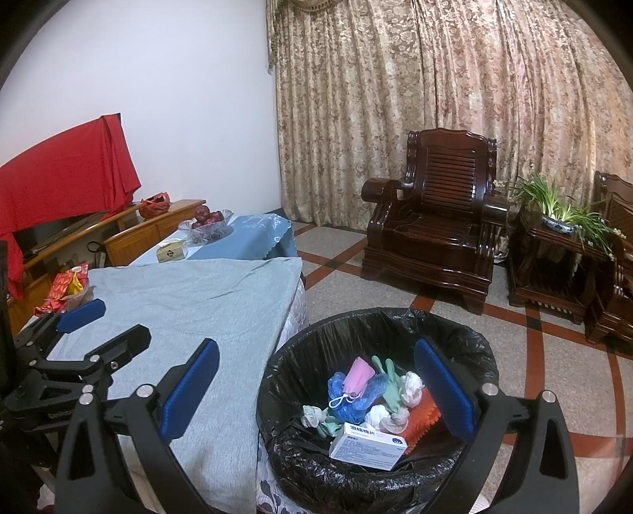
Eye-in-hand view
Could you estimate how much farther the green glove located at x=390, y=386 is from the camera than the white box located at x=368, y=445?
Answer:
100 millimeters, approximately.
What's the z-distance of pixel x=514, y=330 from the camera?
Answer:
Depth: 943 millimeters.
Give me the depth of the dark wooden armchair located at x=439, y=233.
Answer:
Approximately 1251 millimeters.
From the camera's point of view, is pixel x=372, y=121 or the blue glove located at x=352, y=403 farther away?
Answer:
pixel x=372, y=121
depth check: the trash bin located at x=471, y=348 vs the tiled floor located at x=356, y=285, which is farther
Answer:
The tiled floor, by depth.
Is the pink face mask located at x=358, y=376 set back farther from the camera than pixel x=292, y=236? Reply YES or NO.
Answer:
NO
